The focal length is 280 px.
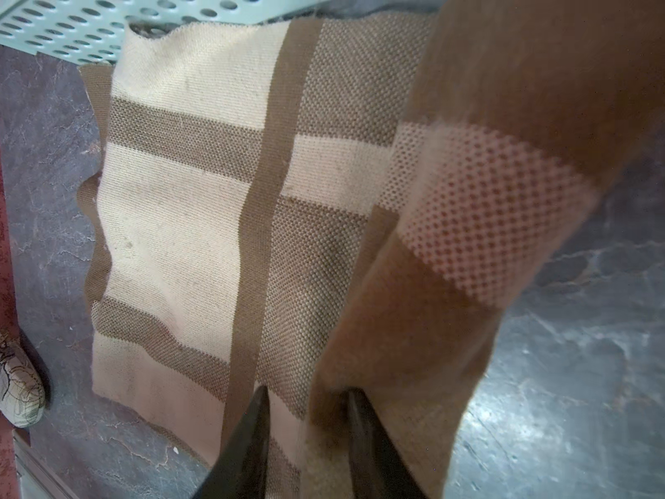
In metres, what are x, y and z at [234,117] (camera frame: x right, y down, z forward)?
(-0.056, -0.069, 0.152)

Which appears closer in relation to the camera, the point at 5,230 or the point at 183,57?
the point at 183,57

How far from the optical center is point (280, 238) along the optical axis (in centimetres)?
14.2

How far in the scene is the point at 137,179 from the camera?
0.576 ft

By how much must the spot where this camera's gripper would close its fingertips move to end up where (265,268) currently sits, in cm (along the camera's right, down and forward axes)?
(-2.8, -4.0, 5.5)

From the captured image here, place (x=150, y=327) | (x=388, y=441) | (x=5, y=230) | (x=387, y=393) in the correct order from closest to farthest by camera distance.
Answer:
1. (x=388, y=441)
2. (x=387, y=393)
3. (x=150, y=327)
4. (x=5, y=230)

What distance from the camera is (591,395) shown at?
128mm

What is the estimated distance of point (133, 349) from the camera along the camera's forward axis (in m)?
0.222

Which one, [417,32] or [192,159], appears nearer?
[417,32]

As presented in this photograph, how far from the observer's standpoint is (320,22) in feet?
0.433

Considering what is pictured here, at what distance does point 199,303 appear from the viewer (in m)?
0.179

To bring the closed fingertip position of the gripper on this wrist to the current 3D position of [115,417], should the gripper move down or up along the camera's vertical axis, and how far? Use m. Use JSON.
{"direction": "down", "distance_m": 0.125}

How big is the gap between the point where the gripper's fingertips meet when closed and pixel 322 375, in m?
0.012

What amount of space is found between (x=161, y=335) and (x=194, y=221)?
0.098m

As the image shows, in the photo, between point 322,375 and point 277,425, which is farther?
point 277,425

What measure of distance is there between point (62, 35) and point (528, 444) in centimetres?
33.8

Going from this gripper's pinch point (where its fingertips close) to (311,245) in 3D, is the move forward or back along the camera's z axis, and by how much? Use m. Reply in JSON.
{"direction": "forward", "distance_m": 0.040}

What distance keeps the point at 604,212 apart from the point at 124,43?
10.11 inches

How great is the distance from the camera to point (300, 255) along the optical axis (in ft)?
0.451

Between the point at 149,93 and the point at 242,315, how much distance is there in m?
0.142

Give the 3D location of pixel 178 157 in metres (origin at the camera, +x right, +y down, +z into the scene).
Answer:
(-0.096, -0.054, 0.165)

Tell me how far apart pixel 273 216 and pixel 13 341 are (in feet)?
1.672

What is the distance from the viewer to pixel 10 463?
1.390 ft

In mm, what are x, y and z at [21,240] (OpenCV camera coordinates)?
(-430, -11, 342)

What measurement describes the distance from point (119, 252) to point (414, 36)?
0.233 metres

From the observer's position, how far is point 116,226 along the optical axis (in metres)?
0.191

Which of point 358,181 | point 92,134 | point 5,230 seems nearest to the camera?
point 358,181
